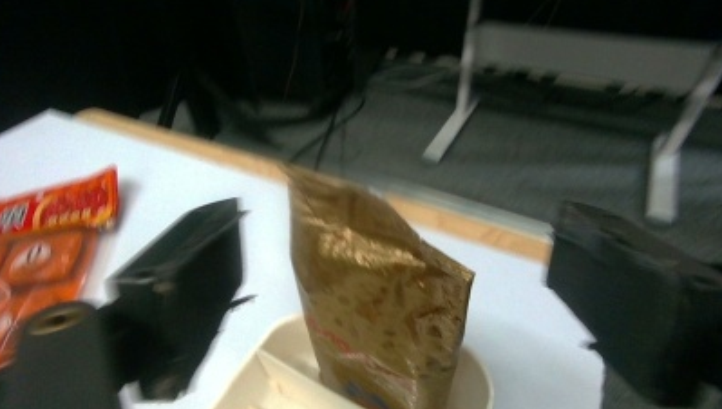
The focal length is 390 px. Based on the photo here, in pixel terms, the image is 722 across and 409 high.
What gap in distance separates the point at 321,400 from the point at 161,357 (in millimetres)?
195

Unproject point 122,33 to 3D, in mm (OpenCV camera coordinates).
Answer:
(-842, -604, 1364)

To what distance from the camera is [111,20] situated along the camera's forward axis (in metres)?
1.319

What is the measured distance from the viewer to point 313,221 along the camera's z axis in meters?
0.164

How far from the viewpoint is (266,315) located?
0.329m

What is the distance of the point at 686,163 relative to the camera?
4.600ft

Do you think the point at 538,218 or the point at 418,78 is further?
the point at 418,78

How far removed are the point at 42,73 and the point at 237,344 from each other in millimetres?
1310

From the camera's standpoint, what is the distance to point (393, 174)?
1.464 metres

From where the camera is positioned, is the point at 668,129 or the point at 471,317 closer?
the point at 471,317

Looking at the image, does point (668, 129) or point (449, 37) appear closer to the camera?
point (668, 129)

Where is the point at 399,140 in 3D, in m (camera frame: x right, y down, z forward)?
(0.156, -0.265, 1.624)

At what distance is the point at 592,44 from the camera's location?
1.328m

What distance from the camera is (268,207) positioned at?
428 millimetres

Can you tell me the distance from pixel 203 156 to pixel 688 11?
5.750ft

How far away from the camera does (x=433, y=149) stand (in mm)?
1512

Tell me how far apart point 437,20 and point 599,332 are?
6.999ft

